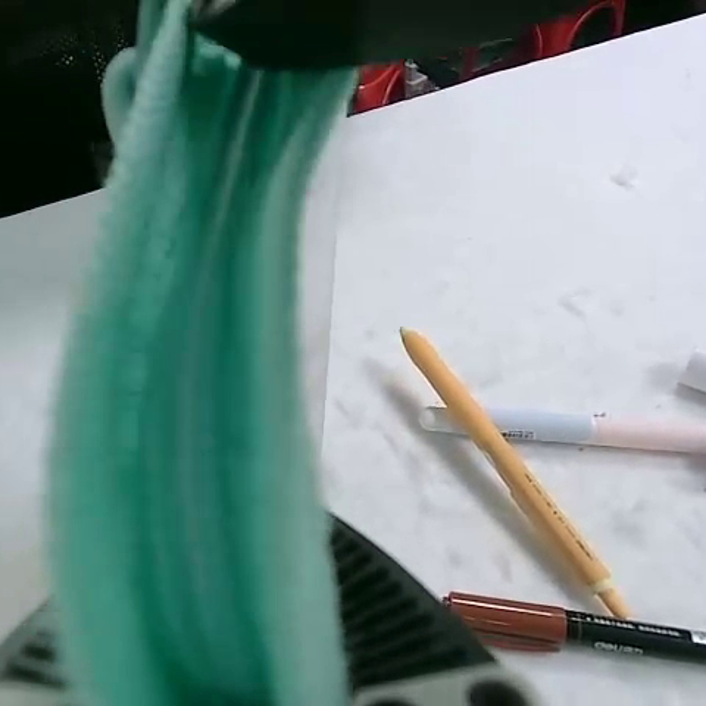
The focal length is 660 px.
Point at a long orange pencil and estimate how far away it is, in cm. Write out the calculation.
Position in the image: (528, 493)
Opposite edges: (402, 330), (624, 617)
Size in the image = sqrt((624 - 402)**2 + (617 - 330)**2) = 363 px
True size ~ 14.2 cm
Distance = focal length * true size / size in the image = 660 * 14.2 / 363 = 25.8 cm
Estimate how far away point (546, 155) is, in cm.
43.7
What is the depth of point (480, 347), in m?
0.324
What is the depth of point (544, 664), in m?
0.223
